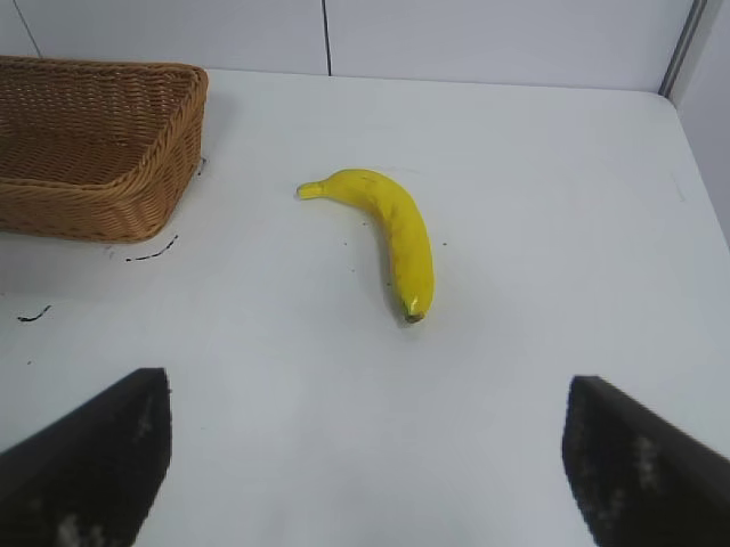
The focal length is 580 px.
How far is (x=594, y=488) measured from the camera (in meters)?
0.108

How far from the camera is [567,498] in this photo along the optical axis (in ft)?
1.138

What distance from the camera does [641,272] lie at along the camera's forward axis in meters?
0.479

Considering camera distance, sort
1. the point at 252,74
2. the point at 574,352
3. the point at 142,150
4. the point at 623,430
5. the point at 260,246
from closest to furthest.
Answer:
the point at 623,430
the point at 574,352
the point at 260,246
the point at 142,150
the point at 252,74

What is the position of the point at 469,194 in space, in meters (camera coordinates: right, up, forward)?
(0.095, 0.063, 0.553)

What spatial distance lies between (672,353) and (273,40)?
0.539m

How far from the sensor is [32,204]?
0.445 metres

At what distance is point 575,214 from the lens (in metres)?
0.532

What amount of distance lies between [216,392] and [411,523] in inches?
6.02

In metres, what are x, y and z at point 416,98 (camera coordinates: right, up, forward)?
(0.056, 0.188, 0.679)

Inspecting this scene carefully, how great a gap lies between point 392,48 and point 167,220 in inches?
13.55

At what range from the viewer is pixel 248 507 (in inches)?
13.43

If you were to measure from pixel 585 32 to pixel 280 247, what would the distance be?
423mm

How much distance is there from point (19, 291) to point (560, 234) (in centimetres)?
44.3

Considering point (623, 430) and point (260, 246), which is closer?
point (623, 430)

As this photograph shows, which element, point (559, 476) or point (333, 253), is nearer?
point (559, 476)

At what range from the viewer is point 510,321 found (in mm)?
443

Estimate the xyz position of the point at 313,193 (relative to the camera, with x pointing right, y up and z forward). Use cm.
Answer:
(-5.1, 6.3, 53.8)

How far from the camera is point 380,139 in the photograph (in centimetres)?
61.8

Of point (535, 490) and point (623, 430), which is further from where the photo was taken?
point (535, 490)

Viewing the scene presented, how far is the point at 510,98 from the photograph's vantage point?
680mm

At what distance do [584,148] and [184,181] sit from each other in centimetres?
39.8

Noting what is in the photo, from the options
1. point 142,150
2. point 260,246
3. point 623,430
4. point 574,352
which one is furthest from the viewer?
point 142,150
